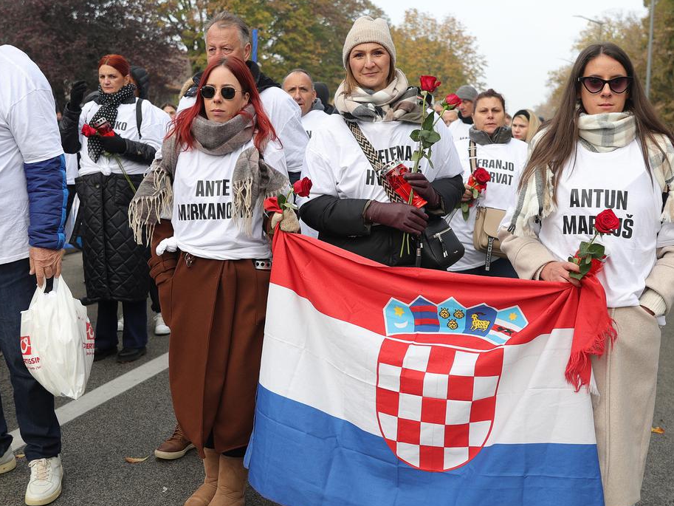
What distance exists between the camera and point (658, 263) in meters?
2.84

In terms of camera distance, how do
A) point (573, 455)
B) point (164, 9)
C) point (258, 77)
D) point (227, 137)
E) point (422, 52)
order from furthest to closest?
point (422, 52) > point (164, 9) > point (258, 77) > point (227, 137) > point (573, 455)

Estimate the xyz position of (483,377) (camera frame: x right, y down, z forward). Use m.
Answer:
(0.55, 0.47, 2.85)

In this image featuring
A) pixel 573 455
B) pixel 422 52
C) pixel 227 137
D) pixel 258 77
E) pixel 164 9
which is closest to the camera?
pixel 573 455

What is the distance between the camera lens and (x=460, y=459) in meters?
2.88

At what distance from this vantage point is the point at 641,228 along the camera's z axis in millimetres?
2791

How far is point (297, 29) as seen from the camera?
3755 cm

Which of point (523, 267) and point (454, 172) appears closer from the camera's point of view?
point (523, 267)

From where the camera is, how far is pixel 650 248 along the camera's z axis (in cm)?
283

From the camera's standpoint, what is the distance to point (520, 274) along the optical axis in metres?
3.00

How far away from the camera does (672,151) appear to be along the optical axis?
2892mm

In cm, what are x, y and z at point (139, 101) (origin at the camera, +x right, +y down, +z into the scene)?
(-167, -128, 652)

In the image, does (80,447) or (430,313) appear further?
(80,447)

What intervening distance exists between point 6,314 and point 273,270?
1.37 m

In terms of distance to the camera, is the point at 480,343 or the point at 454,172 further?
the point at 454,172

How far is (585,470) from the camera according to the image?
2.76 m

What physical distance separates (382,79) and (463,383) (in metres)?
1.49

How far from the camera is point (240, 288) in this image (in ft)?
11.5

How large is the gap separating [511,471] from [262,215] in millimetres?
1587

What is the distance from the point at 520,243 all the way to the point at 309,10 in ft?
121

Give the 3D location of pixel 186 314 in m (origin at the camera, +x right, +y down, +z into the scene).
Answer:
(-0.69, 0.28, 3.51)

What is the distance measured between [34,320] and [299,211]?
4.29ft

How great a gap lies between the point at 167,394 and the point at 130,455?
1.07 metres
